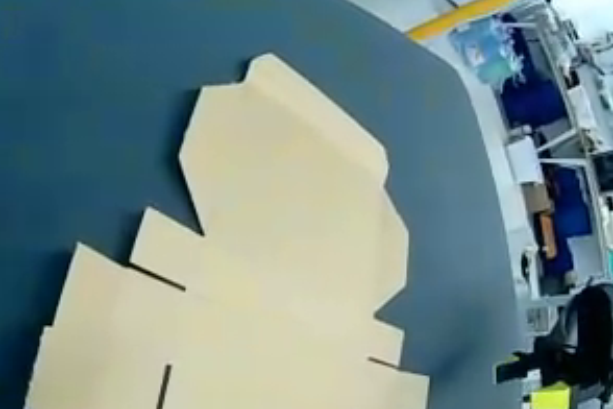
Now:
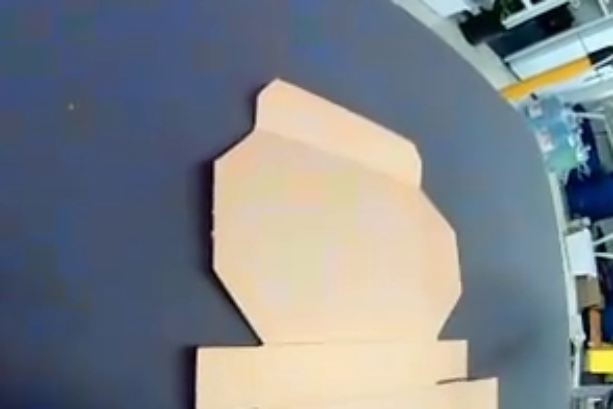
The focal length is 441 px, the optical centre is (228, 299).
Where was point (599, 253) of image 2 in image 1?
[543, 159]
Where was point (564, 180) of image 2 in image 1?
[499, 90]
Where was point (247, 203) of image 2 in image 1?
[134, 289]
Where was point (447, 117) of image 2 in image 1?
[356, 96]
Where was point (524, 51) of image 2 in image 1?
out of view
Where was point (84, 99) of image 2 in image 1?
out of view
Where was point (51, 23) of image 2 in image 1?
out of view
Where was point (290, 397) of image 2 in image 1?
out of view
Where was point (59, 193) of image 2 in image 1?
out of view
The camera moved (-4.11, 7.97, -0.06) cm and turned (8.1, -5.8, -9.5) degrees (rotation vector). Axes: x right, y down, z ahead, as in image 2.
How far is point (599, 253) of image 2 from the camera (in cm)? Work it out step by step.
Same point in image 1: (543, 159)
Lens distortion: too large to triangulate
Depth ≈ 298.5 cm
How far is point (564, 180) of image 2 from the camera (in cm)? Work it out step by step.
Same point in image 1: (499, 90)
Lens distortion: too large to triangulate
Depth ≈ 325.4 cm
